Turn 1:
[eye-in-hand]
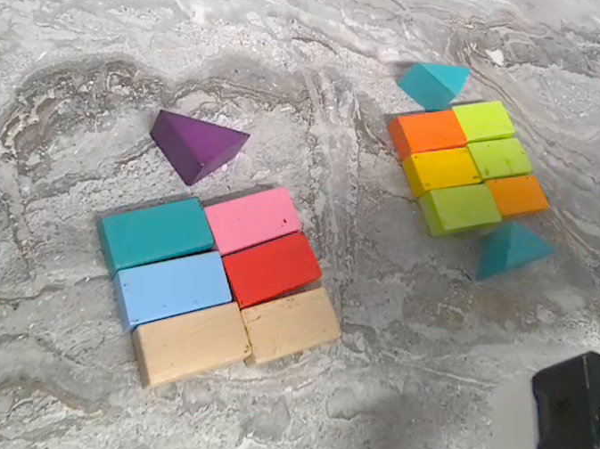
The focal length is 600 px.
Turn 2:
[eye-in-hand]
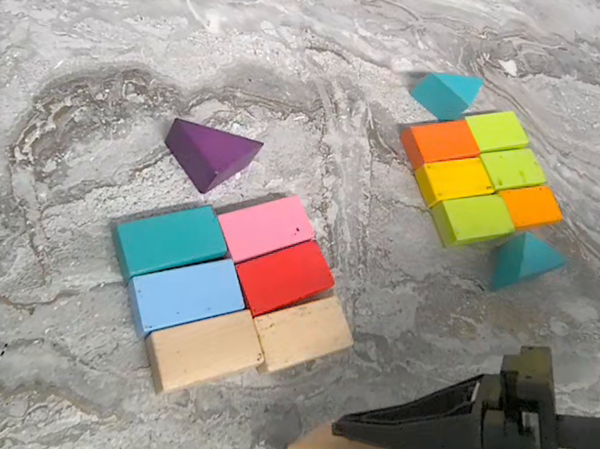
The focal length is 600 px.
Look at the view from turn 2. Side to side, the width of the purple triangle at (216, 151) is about 0.050 metres.
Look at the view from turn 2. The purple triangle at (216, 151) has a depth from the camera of 0.382 metres.
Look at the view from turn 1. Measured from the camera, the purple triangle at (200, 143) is 0.375 metres away.
